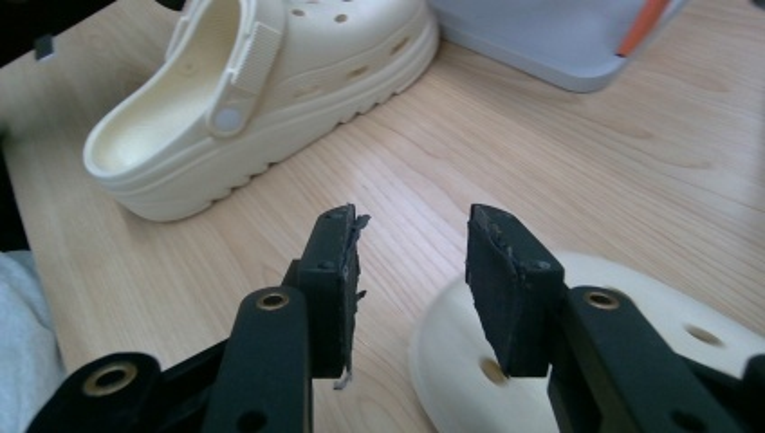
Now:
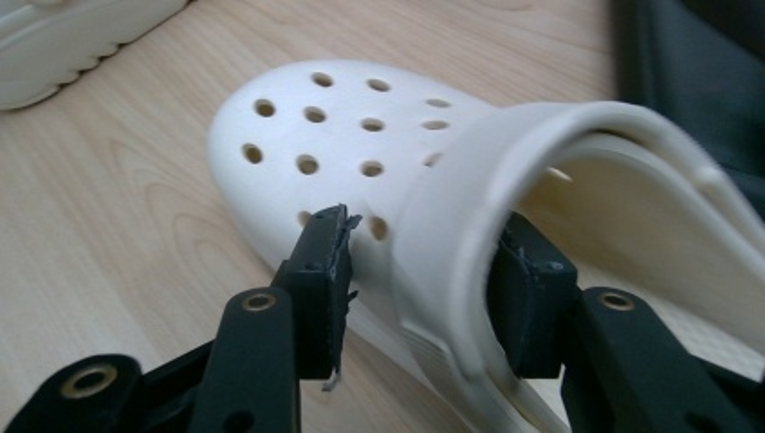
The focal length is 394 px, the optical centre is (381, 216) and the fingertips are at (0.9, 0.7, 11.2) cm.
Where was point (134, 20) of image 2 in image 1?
[289, 143]
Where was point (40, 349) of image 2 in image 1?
out of view
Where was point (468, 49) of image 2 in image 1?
[644, 208]
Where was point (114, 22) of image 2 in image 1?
[273, 146]
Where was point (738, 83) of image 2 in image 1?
out of view
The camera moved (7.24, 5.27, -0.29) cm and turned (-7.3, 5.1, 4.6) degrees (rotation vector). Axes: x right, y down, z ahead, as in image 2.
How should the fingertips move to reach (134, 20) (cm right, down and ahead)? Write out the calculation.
Same point in image 1: (289, 143)
Lens distortion: small
Corrected for the turn = (289, 143) rotated by (7.3, -5.1, -4.6) degrees = (239, 97)
Shift in x = 239 - 134 = 105 px
Pixels from centre = 239 - 381 = -142 px
Depth = (focal length * move right - pixels from centre * move ahead) / shift = (394 * 7.24 - (-142) * (-0.29)) / 105 = (2852.56 - 41.18) / 105 = 2811.38 / 105 = 26.8 cm
Right of the camera ≈ -17.0 cm
Down from the camera ≈ -13.5 cm
From the fingertips = (right, down, depth) - fingertips = (-17.0, -13.5, 26.8) - (0.9, 0.7, 11.2) = (-17.9, -14.2, 15.6) cm
Between the fingers? no
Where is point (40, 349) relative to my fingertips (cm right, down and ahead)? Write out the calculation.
Same point in image 1: out of view, so can't triangulate
Depth ≈ 19.2 cm
Right of the camera ≈ -16.8 cm
Down from the camera ≈ 6.6 cm
From the fingertips = (right, down, depth) - fingertips = (-16.8, 6.6, 19.2) - (0.9, 0.7, 11.2) = (-17.7, 5.9, 8.0) cm
Between the fingers? no
